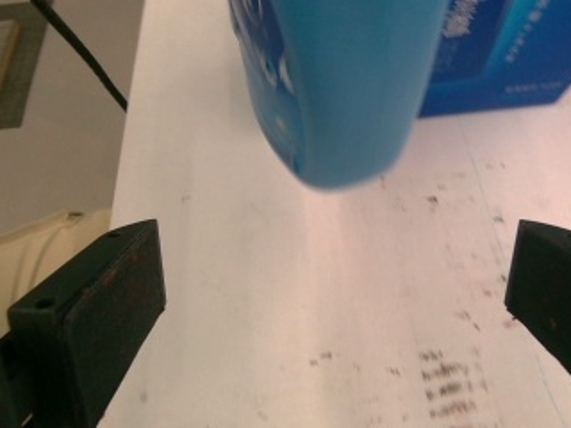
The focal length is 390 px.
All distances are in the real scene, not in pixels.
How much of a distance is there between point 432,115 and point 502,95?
2.22 inches

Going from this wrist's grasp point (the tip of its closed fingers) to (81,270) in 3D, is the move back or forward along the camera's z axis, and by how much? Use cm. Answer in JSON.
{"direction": "back", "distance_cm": 4.1}

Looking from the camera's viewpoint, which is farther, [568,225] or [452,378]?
[568,225]

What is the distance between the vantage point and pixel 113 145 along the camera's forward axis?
3.986 ft

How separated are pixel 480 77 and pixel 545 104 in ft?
0.279

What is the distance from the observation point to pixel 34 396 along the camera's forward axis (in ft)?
0.204

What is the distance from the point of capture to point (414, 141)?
327 mm

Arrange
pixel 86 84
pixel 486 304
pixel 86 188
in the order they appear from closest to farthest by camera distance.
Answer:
pixel 486 304
pixel 86 188
pixel 86 84

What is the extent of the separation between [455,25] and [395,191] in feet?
0.405

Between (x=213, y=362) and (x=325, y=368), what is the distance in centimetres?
7.5

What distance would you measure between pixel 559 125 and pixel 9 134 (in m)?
1.469

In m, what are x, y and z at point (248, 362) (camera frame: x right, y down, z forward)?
(-0.024, 0.100, 0.260)

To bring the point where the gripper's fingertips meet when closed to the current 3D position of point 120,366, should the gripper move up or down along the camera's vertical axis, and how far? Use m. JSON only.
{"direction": "down", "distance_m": 0.023}

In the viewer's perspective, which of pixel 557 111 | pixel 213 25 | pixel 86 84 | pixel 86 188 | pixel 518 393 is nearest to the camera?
pixel 518 393

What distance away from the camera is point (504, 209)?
0.295m

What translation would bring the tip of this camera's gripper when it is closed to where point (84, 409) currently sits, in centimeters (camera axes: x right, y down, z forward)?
(-4.5, 2.6, -4.8)

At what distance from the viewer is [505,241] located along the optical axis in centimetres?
28.4

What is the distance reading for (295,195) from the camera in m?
0.313

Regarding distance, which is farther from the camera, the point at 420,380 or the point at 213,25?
the point at 213,25

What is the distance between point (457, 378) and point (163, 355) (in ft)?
0.642

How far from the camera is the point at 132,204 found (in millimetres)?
320

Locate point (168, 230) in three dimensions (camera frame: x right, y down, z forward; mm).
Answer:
(-92, 13, 308)

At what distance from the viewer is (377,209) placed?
0.302 meters

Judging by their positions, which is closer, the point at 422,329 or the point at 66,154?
the point at 422,329

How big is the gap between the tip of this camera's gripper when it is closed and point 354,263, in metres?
0.180

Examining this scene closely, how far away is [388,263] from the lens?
28.3 centimetres

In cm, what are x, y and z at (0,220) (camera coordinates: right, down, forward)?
(-81.2, 1.8, 112.5)
